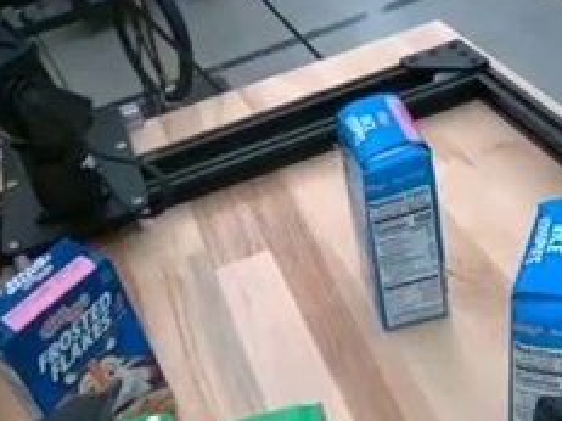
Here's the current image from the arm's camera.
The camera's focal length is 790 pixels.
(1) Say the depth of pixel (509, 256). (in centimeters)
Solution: 53.0 centimeters
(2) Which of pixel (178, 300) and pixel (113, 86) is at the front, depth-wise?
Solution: pixel (178, 300)
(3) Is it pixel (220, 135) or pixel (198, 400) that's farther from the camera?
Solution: pixel (220, 135)
